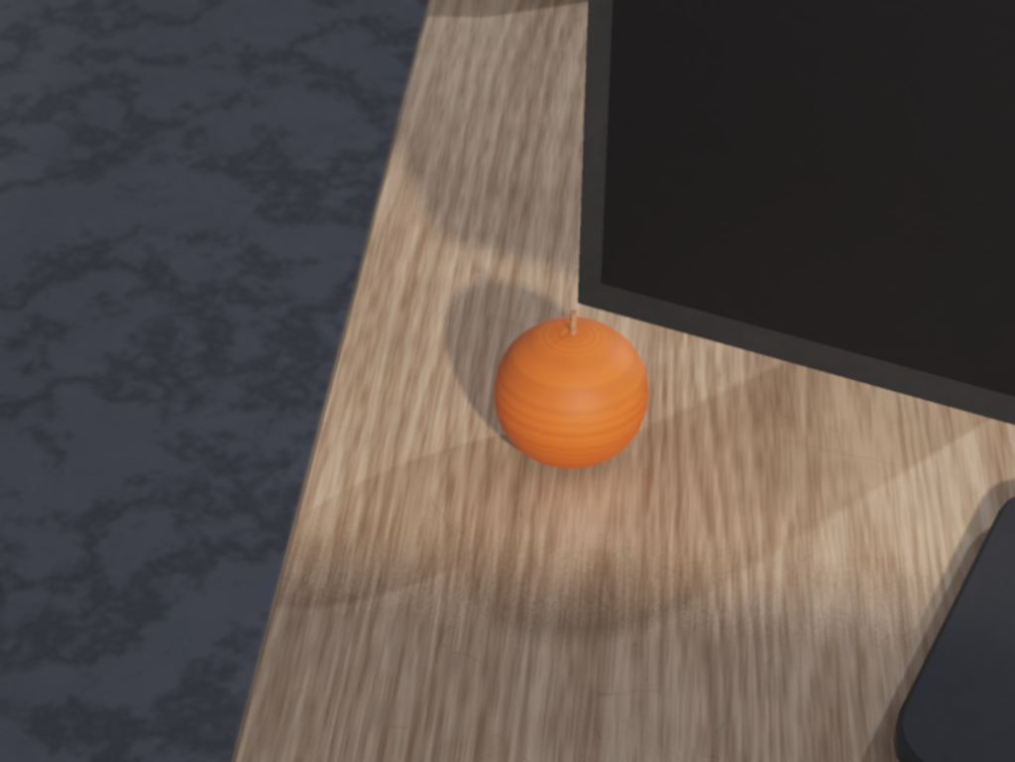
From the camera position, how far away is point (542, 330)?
823 mm

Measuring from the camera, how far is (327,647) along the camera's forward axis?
757mm

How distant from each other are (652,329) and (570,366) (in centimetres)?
11.9

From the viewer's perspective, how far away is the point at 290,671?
747mm

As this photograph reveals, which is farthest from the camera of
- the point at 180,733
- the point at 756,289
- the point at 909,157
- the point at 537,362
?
the point at 180,733

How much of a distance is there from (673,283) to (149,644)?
48.11 inches

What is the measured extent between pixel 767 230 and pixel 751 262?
0.047 feet

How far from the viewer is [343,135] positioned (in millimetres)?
2614

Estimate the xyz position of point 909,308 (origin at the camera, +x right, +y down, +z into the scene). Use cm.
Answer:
(13.0, -2.4, 70.3)

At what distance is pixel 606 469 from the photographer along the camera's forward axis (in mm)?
840

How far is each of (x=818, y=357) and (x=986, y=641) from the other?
0.381 feet

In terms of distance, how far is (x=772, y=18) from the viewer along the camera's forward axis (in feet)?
2.20

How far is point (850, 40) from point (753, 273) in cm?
9.5

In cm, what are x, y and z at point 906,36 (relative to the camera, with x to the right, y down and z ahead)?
(12.0, -10.4, 65.3)

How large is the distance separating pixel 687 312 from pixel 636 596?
10.8 centimetres

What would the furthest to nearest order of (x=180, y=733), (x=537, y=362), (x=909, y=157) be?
1. (x=180, y=733)
2. (x=537, y=362)
3. (x=909, y=157)

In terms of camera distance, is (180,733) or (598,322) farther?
(180,733)

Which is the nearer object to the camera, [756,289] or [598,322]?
[756,289]

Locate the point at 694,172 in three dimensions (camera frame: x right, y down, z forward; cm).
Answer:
(6.1, -6.9, 71.4)

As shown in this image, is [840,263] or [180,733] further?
[180,733]

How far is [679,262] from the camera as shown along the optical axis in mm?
735

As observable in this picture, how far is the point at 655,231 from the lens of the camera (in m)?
0.73

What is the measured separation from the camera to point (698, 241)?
2.387 ft
